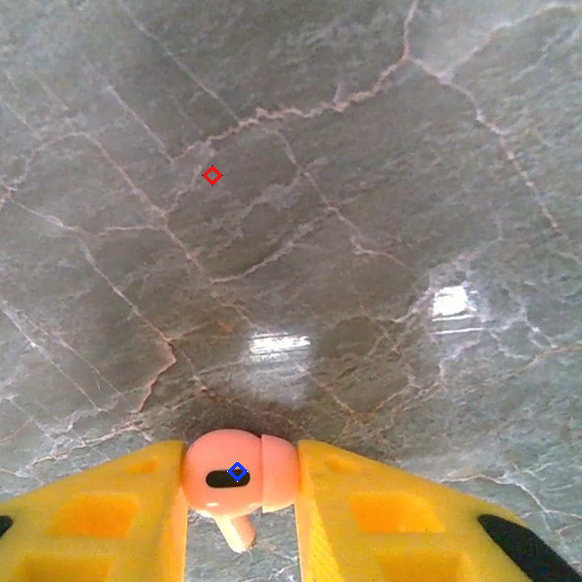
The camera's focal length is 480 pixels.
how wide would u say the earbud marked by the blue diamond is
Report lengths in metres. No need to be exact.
0.02 m

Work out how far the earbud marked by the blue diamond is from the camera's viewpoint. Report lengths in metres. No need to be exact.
0.09 m

